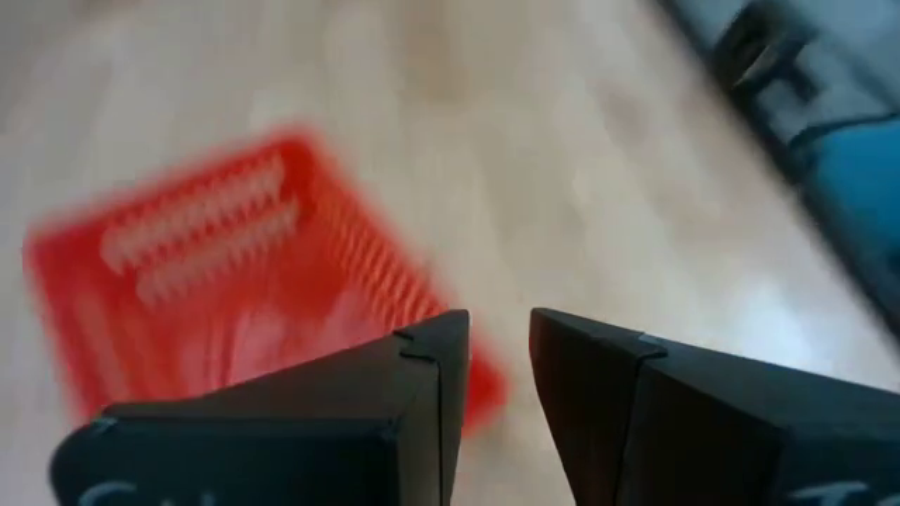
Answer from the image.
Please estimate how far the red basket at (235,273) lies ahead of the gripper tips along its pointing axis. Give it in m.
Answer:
0.115
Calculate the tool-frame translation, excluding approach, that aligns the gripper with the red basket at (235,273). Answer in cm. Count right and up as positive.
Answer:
(-12.0, -3.0)
